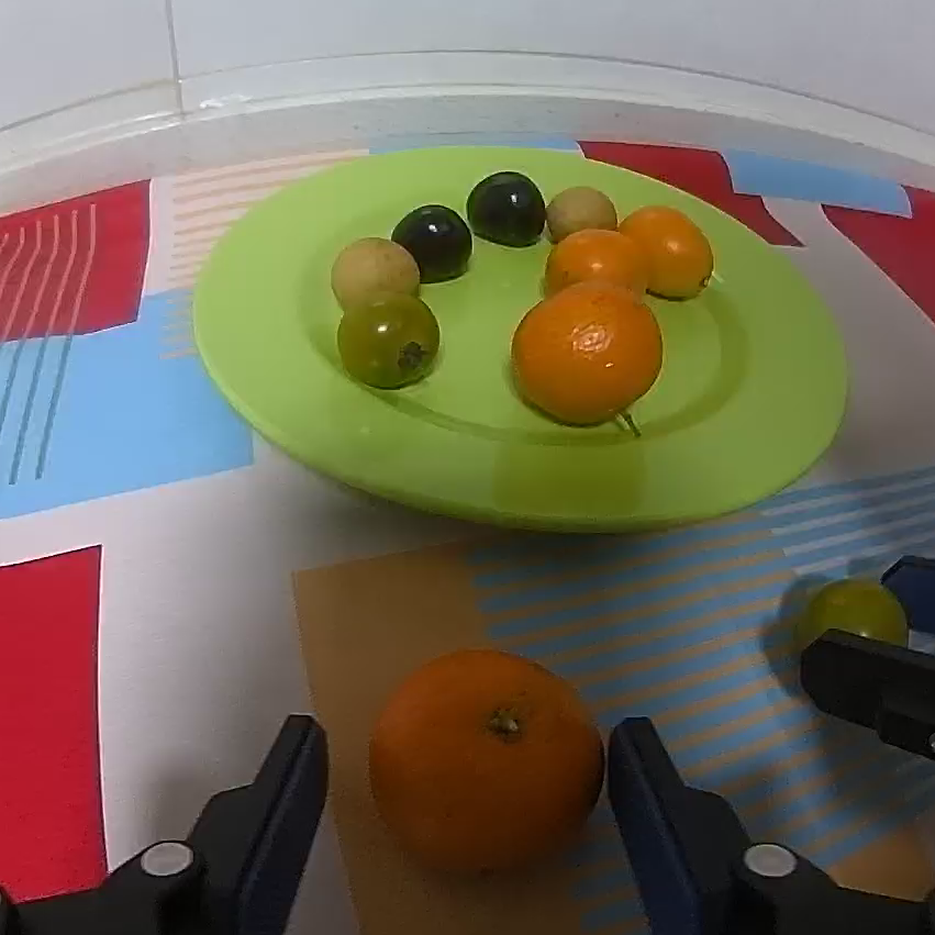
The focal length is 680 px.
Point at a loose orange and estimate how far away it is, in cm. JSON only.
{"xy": [487, 757], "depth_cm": 10.3}
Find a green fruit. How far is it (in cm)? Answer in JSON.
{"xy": [852, 614], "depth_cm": 13.5}
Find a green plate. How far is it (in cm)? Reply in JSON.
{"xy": [761, 431], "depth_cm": 17.7}
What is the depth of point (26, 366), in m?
0.193
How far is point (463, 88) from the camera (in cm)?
26.5
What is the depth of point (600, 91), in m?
0.278
